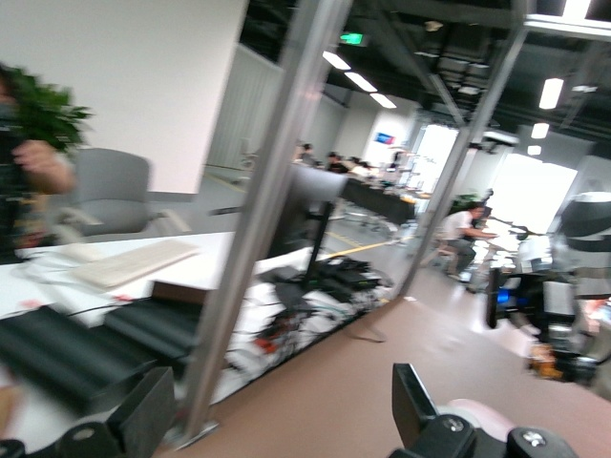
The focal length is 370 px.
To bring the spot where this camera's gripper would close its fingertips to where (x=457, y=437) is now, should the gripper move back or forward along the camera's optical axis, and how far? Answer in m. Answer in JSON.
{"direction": "back", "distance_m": 0.066}

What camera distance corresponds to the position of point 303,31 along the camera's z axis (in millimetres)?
418

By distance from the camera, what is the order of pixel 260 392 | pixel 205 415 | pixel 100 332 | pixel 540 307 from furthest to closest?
pixel 260 392 → pixel 100 332 → pixel 205 415 → pixel 540 307

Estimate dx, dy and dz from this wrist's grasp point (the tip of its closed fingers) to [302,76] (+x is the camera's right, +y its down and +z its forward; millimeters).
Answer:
(3, -243, 261)

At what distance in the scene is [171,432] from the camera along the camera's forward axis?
1.883 ft

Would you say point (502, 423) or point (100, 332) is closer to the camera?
point (100, 332)

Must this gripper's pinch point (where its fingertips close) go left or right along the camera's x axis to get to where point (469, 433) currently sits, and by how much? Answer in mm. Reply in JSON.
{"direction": "right", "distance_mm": 54}

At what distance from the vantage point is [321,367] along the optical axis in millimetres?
905

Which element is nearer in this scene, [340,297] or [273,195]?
[273,195]

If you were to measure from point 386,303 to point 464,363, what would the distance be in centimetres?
37.8

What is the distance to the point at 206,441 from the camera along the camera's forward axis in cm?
59.4

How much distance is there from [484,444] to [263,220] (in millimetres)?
402

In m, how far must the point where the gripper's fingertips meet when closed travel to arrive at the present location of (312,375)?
0.749

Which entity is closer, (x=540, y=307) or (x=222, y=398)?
(x=540, y=307)

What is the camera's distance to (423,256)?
156.0 cm

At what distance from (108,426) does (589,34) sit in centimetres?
157.2

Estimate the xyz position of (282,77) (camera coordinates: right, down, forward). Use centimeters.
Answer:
(-3.1, -18.4, 43.6)

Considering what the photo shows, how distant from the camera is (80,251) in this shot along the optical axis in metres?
1.005

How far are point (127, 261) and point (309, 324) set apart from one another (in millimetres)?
549

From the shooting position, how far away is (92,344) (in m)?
0.615

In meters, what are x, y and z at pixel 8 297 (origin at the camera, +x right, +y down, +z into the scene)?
(-0.613, 0.131, 0.749)

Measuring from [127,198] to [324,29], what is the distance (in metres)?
1.653

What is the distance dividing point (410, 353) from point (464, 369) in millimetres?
184

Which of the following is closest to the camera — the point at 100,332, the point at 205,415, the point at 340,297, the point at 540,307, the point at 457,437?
the point at 457,437

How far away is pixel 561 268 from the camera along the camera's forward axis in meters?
0.528

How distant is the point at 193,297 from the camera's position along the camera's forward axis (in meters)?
0.867

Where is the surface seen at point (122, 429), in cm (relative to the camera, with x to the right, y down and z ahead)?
(-5.7, 6.0, 11.2)
